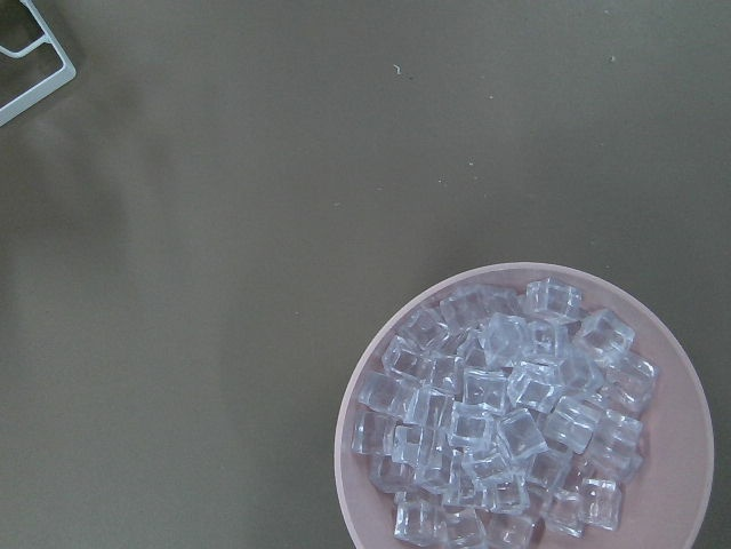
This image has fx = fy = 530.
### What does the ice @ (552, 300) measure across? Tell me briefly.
Approximately 3.0 centimetres.

